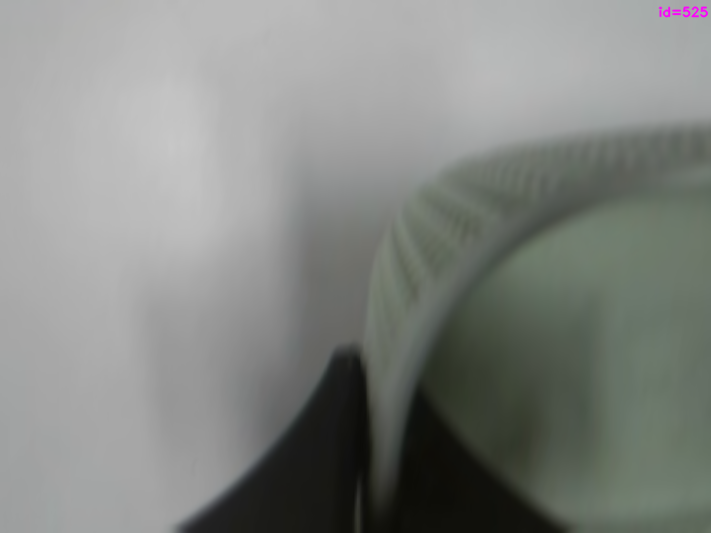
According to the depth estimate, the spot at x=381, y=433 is 9.3 cm from the camera.
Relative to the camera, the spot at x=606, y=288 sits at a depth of 16.8 cm.
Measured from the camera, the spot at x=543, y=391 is 17.4 cm away.
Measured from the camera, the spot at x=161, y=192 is 18.1 cm away.
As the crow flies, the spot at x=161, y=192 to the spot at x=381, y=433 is 12.3 cm.
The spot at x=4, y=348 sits 18.7 cm from the camera.
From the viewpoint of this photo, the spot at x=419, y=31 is 17.7 cm away.
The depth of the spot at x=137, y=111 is 17.6 cm.
